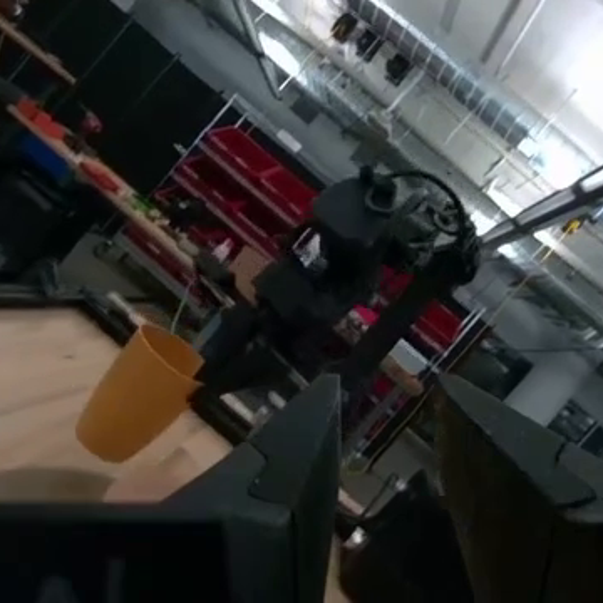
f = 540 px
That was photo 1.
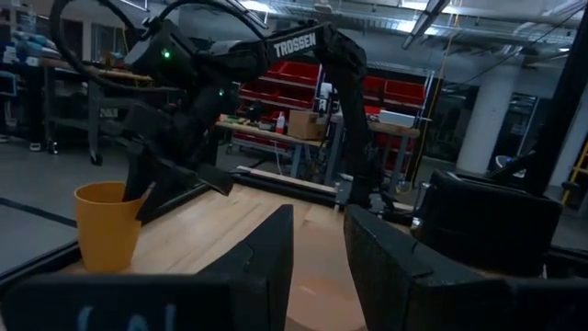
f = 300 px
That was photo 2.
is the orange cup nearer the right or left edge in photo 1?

left

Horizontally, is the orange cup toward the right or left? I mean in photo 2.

left

